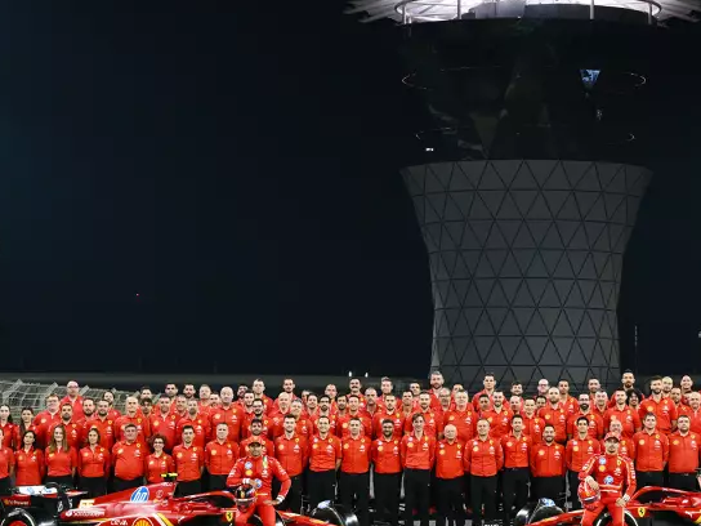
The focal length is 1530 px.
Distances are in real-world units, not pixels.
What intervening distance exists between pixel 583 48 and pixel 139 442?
4818 cm

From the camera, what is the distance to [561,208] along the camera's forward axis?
72379mm

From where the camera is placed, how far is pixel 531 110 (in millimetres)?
71932

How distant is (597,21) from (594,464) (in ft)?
156

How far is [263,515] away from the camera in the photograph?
61.6 ft

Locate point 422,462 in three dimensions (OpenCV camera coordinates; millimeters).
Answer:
(1050, 2915, 22493)

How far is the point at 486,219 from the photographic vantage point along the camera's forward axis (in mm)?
72574

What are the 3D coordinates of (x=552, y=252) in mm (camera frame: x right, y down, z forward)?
(9602, -517, 72581)

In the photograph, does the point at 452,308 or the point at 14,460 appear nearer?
the point at 14,460

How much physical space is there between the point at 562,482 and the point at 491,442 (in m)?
1.23

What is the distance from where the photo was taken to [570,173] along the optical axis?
237 feet

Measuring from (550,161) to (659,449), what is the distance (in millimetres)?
50549

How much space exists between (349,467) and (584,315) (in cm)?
5168

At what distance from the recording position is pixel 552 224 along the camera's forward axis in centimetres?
7249

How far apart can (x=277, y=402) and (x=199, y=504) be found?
575cm

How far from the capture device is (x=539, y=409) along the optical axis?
79.0 ft

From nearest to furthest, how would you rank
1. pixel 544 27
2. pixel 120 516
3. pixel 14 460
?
pixel 120 516 → pixel 14 460 → pixel 544 27

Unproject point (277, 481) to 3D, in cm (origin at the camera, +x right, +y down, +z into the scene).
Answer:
(-107, 324, 2293)

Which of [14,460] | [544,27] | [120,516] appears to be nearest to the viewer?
[120,516]

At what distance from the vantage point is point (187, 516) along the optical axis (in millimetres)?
19596

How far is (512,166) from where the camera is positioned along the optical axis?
72.2 metres

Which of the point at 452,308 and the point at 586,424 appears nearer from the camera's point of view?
the point at 586,424

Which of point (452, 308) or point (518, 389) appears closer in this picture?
point (518, 389)
